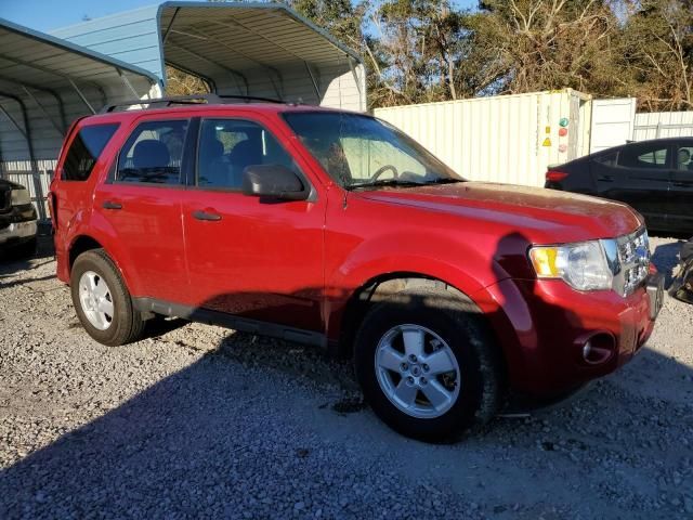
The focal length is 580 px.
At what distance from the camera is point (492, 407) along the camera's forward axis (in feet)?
9.75

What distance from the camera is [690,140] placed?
8.40 metres

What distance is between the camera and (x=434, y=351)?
122 inches

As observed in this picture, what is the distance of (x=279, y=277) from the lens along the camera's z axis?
11.8 ft

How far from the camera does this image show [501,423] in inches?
135

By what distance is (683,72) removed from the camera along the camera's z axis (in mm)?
21109

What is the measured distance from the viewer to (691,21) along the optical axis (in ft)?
68.5

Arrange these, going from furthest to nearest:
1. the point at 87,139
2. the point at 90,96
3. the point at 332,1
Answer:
the point at 332,1 > the point at 90,96 > the point at 87,139

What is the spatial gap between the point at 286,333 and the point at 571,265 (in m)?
1.78

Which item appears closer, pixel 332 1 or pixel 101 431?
pixel 101 431

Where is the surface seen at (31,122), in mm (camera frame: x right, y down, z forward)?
(-8202, -3571, 15055)

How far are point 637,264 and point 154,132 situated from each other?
3.44 m

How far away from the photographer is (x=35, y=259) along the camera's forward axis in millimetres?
8969

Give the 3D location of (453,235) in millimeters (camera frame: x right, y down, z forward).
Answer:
(549, -125, 2971)

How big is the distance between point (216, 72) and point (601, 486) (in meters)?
15.6

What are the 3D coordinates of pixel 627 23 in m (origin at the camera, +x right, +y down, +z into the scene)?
(10.38, -8.74, 21.33)

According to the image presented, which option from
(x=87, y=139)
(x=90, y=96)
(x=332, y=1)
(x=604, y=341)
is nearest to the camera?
(x=604, y=341)

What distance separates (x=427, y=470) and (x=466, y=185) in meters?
1.94

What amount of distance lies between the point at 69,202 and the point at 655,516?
4.67m

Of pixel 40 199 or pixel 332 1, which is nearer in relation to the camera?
pixel 40 199

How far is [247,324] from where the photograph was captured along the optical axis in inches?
153

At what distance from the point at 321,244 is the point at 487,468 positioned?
1.52 meters

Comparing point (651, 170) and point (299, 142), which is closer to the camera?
point (299, 142)
